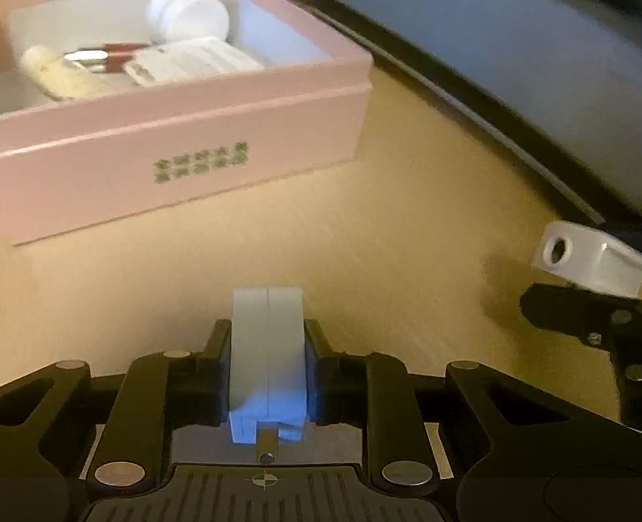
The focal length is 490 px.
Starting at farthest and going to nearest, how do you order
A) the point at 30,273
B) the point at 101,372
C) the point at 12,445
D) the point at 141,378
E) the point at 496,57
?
the point at 496,57, the point at 30,273, the point at 101,372, the point at 141,378, the point at 12,445

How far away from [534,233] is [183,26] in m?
0.278

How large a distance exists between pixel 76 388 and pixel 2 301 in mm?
130

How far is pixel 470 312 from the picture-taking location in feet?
0.739

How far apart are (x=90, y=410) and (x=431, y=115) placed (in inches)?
12.93

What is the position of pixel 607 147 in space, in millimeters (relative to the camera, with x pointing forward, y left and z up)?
(248, -173, 62)

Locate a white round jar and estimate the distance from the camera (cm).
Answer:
(189, 12), 30.9 cm

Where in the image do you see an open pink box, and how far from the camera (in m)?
[169, 158], 0.212 m

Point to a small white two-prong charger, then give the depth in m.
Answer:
(266, 344), 0.133 m

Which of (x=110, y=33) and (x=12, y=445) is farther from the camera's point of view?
(x=110, y=33)

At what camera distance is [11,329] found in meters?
0.169

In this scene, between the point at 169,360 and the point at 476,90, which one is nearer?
the point at 169,360

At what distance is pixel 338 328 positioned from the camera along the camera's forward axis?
0.674 ft

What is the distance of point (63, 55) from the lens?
0.276 m

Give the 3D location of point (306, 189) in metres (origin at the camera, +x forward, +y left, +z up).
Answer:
(0.263, 0.008, 0.039)

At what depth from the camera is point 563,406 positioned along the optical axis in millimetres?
78

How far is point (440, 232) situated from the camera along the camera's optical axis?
0.855ft

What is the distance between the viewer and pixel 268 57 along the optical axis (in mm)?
324

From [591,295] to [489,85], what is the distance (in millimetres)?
198

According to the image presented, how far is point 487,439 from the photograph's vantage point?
0.235 feet
